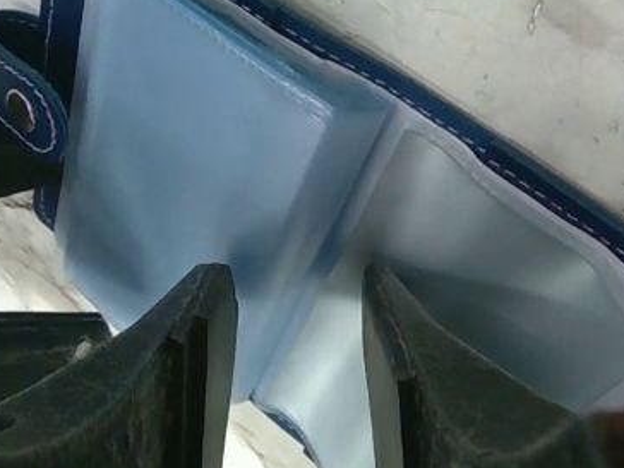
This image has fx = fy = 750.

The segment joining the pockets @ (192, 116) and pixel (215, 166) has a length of 0.4 in.
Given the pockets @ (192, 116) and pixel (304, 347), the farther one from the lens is pixel (304, 347).
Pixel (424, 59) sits 4.9 in from the camera.
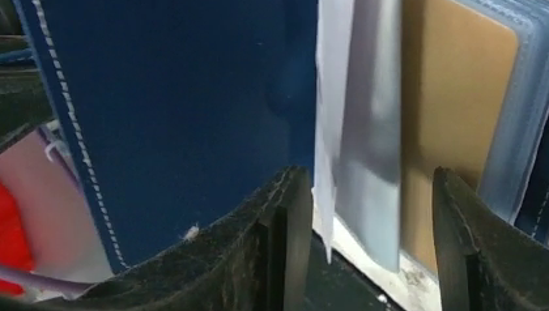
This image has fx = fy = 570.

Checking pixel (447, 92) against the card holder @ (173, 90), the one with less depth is pixel (447, 92).
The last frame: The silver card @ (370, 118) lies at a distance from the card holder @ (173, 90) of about 2.0 in.
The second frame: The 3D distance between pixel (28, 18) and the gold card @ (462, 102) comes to 3.8 in.
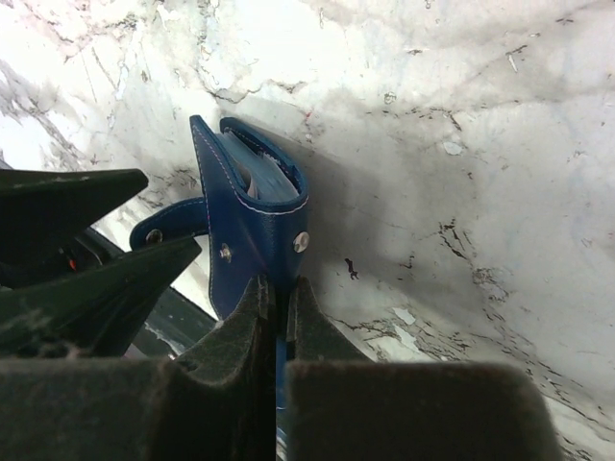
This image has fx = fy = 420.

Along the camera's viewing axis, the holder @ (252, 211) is 5.0 in out.
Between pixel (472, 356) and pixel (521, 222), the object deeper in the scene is pixel (472, 356).
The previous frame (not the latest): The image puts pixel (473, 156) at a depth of 5.3 in.
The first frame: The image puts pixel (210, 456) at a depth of 4.7 in.
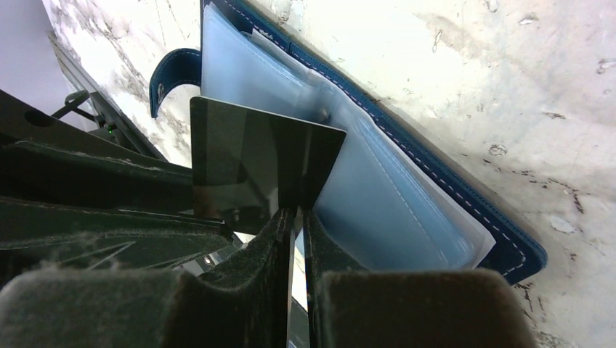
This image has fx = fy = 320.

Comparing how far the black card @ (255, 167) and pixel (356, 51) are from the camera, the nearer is pixel (356, 51).
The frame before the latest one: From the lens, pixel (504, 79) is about 3.9 in away.
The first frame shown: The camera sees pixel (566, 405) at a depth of 5.3 in.
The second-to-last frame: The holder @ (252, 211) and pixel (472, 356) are 3.5 in apart.
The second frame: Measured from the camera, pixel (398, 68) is 5.4 in away.
